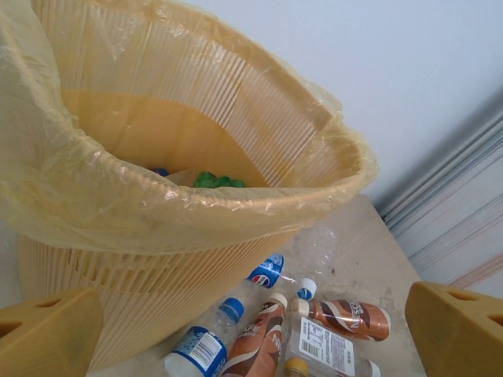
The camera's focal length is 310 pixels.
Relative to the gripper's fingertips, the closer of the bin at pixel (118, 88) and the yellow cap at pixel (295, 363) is the bin.
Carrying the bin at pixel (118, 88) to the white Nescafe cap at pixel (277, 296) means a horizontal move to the right in the frame.
